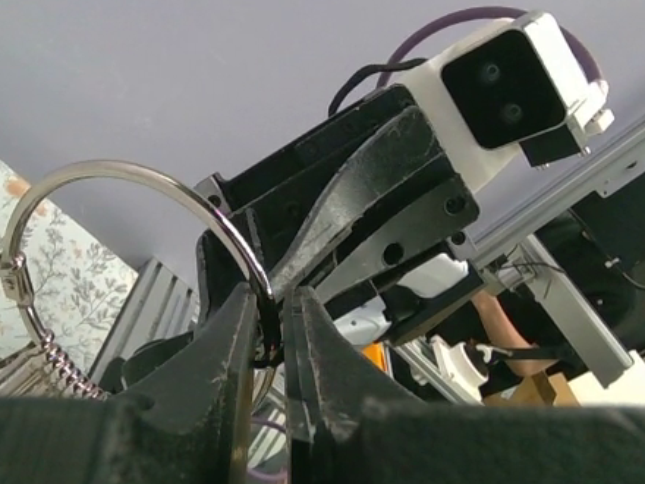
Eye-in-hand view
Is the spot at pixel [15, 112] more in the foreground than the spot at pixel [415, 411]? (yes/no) no
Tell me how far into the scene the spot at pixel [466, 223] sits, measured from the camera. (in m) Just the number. 0.224
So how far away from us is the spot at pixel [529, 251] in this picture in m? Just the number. 1.008
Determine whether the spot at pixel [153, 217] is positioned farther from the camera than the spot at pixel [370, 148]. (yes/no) yes
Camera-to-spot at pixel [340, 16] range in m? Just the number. 0.669
